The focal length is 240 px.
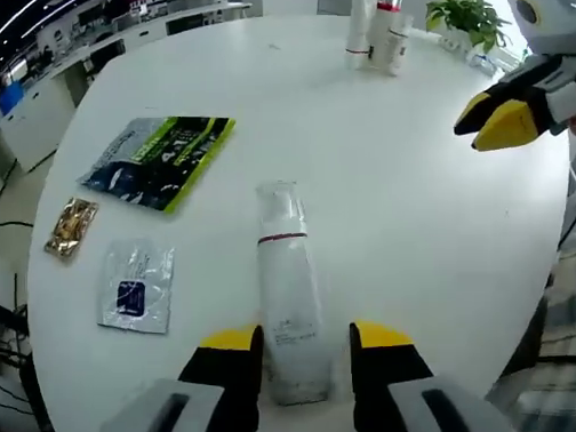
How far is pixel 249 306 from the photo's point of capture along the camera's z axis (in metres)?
0.13

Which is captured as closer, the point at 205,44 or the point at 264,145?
the point at 264,145

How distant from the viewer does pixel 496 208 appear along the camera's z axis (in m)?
0.17

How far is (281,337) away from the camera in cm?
8.9

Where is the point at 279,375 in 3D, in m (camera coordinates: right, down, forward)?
(-0.004, 0.066, 0.084)

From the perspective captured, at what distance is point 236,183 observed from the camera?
0.587ft

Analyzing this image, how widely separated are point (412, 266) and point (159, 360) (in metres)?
0.17

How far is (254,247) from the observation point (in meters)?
0.15

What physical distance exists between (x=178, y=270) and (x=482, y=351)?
20.5cm

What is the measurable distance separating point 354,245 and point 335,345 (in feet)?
0.21

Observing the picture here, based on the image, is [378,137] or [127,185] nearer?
[127,185]

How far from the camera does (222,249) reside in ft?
0.48

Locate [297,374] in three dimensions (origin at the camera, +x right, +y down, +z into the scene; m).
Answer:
(0.003, 0.065, 0.083)

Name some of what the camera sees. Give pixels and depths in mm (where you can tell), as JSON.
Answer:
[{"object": "white table", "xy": [406, 200], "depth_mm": 171}, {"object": "gold sachet", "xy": [71, 229]}, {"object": "potted plant", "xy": [463, 12]}, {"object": "red-capped bottle", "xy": [389, 12]}, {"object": "clear bottle", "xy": [286, 292]}, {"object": "white tube", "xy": [364, 0]}]

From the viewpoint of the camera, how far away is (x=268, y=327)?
0.306 feet

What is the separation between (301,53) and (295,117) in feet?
0.82

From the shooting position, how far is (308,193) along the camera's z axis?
0.17 metres

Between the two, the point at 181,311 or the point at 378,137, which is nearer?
the point at 181,311
